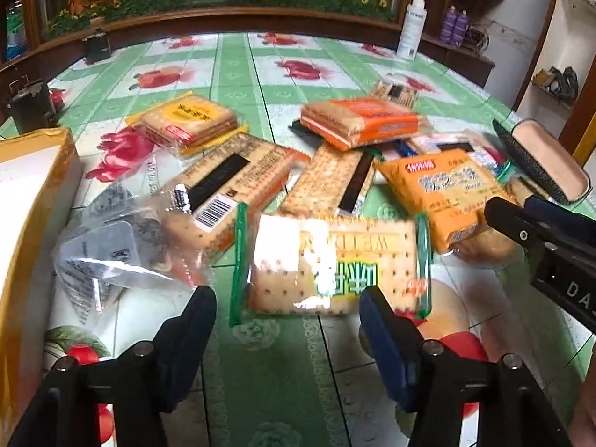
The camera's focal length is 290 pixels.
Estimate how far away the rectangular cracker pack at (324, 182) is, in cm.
19.3
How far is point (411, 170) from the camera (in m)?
0.18
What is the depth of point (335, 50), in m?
0.49
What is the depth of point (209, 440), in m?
0.09
